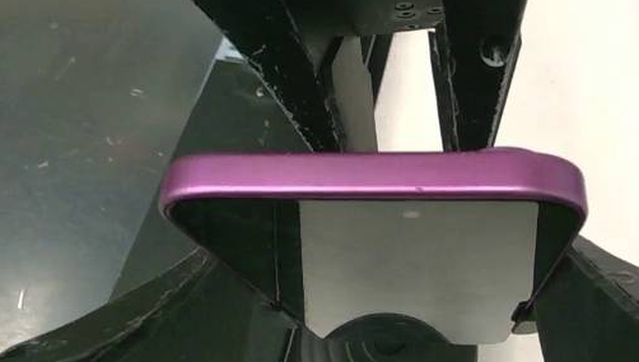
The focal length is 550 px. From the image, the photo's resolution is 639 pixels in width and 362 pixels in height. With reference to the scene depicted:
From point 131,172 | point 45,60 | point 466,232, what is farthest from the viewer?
point 45,60

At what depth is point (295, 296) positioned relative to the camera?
0.450ft

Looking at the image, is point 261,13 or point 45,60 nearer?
point 261,13

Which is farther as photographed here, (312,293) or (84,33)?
(84,33)

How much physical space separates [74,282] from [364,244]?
0.356 meters

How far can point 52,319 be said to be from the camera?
399mm

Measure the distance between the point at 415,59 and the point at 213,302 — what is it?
403 mm

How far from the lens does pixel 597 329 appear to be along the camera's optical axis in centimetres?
10.1

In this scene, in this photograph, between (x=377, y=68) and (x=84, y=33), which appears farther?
(x=84, y=33)

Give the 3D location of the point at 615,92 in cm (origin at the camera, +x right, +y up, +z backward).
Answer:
(25.3, 7.5, -43.7)

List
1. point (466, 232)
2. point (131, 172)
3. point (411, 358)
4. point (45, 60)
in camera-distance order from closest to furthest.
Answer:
point (466, 232), point (411, 358), point (131, 172), point (45, 60)

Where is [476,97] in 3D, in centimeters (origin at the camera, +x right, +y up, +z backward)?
(4.3, 2.3, -14.6)

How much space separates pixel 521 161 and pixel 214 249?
0.061 meters

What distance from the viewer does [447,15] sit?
0.125m

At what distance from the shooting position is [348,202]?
90 mm

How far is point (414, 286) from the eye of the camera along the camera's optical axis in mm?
127

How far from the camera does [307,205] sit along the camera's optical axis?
0.305ft

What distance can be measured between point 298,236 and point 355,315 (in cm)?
5.6

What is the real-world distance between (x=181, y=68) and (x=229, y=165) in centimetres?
41.2

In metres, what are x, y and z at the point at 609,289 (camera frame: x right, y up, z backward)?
(0.053, -0.020, -0.096)

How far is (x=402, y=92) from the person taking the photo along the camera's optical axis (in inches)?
17.99

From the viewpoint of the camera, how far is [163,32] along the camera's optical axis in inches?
19.82

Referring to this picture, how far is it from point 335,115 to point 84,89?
1.244 feet
